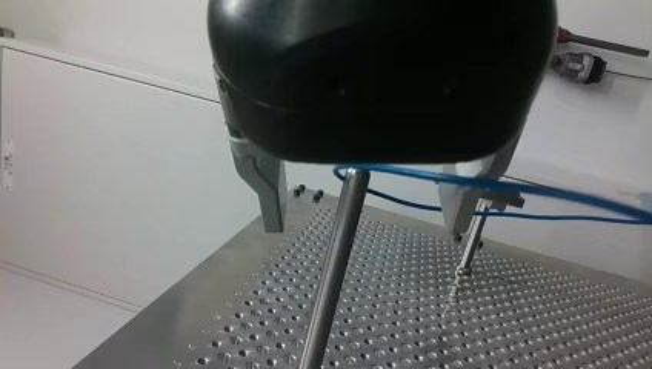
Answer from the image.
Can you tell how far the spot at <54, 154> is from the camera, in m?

1.340

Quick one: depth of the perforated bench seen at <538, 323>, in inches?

18.3

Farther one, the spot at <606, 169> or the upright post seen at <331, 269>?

spot at <606, 169>

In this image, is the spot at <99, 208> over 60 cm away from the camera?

yes

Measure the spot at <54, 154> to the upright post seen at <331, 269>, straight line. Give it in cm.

137.2

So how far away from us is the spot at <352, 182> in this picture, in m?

0.216

